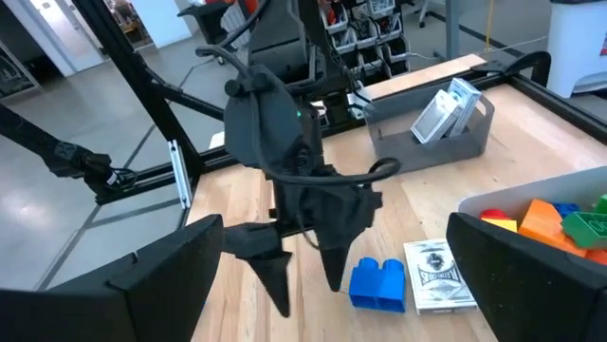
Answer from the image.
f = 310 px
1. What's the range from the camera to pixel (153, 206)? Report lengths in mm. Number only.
2218
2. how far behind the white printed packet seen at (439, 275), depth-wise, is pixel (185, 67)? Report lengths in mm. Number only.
4221
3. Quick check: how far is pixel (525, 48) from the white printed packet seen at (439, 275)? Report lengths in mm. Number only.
2756
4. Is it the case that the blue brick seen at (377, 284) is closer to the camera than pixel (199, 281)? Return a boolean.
False
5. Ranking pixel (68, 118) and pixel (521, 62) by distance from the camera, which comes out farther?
pixel (68, 118)
